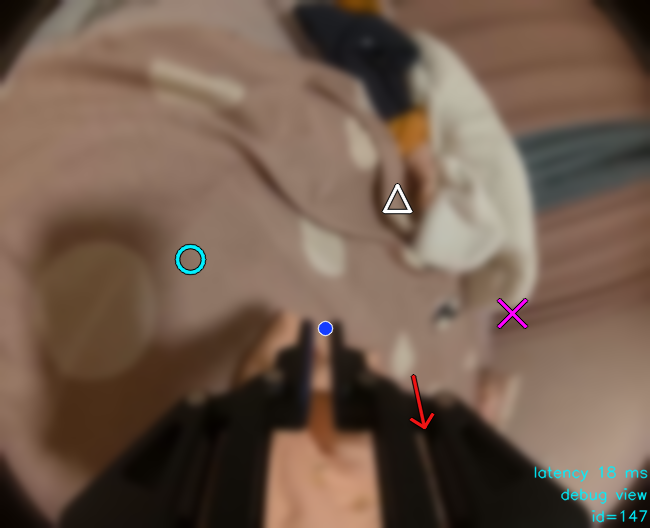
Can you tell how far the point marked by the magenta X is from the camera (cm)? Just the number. 122.6
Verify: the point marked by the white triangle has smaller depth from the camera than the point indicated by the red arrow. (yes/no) No
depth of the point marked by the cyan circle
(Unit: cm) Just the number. 12.4
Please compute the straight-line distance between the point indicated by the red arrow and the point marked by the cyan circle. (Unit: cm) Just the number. 13.5
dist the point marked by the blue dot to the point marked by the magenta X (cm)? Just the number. 157.2
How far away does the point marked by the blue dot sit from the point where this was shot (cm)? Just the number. 20.4
